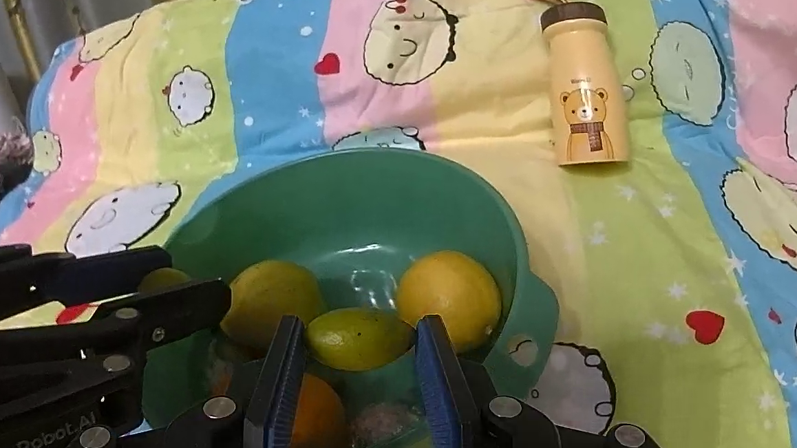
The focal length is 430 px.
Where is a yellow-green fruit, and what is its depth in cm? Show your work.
Location: (360, 337)
Edges: (359, 308), (361, 372)
Span in the image = sqrt((361 - 359)**2 + (372 - 308)**2) = 64 px
Actual span ~ 1.8 cm
Depth = focal length * actual span / span in the image = 430 * 1.8 / 64 = 12.1 cm
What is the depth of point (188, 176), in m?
0.49
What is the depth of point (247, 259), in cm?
28.3
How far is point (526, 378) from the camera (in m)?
0.13
